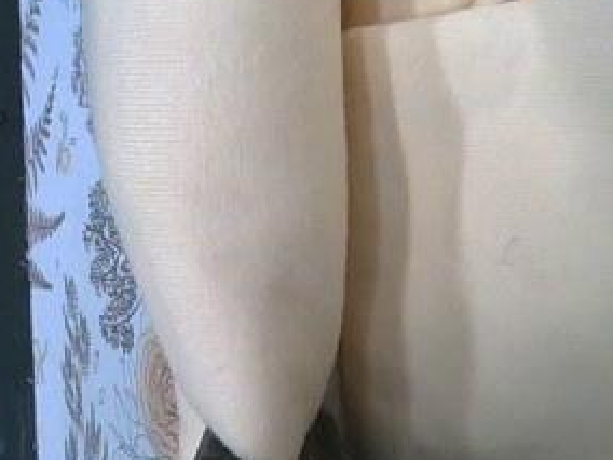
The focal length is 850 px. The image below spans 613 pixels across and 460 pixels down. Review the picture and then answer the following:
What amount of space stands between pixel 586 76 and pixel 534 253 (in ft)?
0.073

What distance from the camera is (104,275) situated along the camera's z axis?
0.238 meters

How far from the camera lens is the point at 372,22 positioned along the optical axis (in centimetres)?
12.6

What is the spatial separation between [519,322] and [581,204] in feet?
0.059

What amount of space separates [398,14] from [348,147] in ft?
0.066

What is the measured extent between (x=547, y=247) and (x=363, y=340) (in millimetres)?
37

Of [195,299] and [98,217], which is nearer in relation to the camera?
[195,299]

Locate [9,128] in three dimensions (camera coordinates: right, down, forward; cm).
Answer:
(-10.8, -3.6, 31.1)

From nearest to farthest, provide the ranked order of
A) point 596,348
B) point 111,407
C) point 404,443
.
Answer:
point 596,348 → point 404,443 → point 111,407

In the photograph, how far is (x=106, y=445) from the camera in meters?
0.242

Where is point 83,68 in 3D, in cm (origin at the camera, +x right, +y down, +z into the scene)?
(-6.3, -4.5, 24.5)

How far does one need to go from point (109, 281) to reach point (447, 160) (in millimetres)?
142

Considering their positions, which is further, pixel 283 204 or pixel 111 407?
pixel 111 407

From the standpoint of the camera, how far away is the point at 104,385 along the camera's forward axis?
0.241 meters

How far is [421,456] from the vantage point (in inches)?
4.88

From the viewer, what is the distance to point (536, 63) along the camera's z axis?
0.104 metres

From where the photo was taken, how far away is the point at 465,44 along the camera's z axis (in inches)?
4.39

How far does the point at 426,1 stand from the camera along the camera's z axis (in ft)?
0.391

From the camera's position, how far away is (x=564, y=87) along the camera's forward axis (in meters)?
0.101

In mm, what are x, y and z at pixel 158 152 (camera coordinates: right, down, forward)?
(-20, -10, 118)

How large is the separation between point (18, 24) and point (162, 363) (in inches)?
5.88

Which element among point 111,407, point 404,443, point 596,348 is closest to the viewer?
point 596,348

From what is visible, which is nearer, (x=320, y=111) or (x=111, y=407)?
(x=320, y=111)
